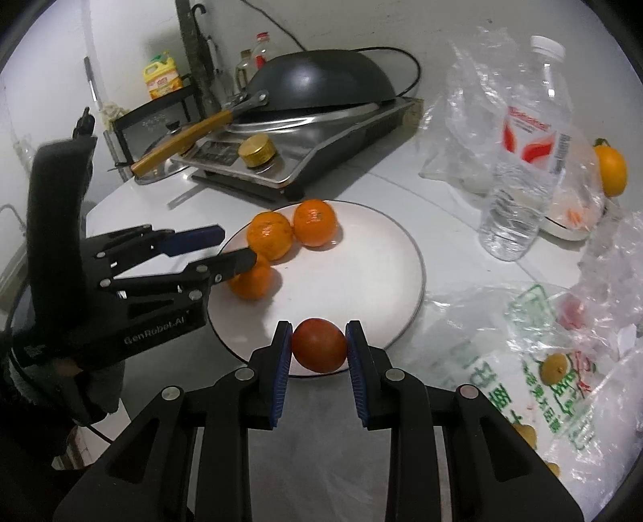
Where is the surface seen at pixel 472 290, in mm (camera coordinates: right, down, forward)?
(137, 25, 187)

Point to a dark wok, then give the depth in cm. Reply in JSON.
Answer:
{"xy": [322, 80], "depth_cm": 30.6}

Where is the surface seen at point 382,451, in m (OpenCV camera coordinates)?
(0.041, 0.119, 0.118)

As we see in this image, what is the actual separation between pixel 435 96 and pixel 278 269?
0.51 meters

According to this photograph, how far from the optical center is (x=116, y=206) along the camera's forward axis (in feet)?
1.47

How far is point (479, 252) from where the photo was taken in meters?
0.22

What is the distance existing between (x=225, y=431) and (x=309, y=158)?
24.1 centimetres

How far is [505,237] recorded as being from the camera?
19.1cm

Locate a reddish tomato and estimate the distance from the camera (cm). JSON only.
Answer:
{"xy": [318, 344], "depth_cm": 10.6}

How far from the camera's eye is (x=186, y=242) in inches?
6.90

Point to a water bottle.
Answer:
[523, 161]

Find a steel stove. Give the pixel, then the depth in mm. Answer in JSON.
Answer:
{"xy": [306, 157], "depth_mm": 236}

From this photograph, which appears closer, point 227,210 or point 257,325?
point 257,325

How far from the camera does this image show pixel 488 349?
5.81 inches

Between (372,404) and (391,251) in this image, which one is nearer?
(372,404)

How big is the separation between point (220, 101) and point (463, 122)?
3.112ft

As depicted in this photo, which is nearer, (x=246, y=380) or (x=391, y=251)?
(x=246, y=380)

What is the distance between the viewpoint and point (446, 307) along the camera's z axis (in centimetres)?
17.9

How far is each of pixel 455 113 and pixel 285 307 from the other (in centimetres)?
28.5

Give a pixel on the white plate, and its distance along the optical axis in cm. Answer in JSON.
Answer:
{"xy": [386, 261], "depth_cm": 20.7}

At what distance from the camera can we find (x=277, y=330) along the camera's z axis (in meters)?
0.11

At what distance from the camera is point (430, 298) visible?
19.0 centimetres
